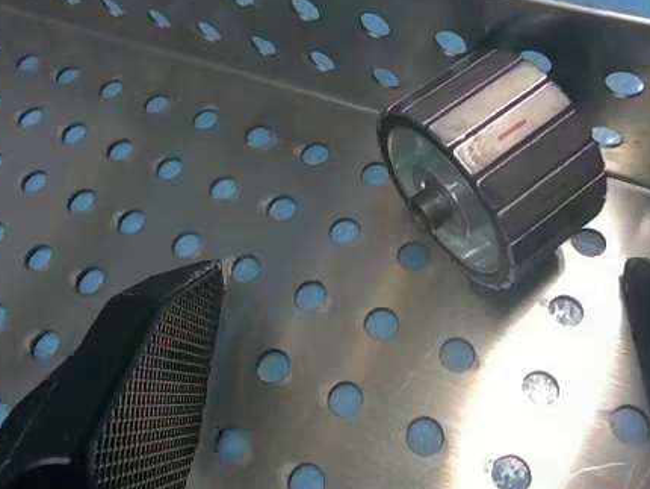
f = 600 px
Question: For this image, is the point at (177, 271) less than 4 centimeters away from the camera? Write 1 for yes and 0 for no.
Answer: 0

Question: Please determine how far apart the point at (281, 482) and the point at (281, 282) are. Answer in cm. Roughly is fine.
Answer: 4 centimeters

Question: What's the distance between the point at (173, 149) and the point at (177, 271) (cm)? Roughly is fine.
Answer: 5 centimeters

Question: Determine whether the point at (402, 29) is located at a distance greater than 6 centimeters from the camera. Write 1 for yes and 0 for no.
Answer: 1

Question: From where this photo was taken, how far away is the point at (173, 149) (cm)? Roughly is fine.
Answer: 13 centimeters

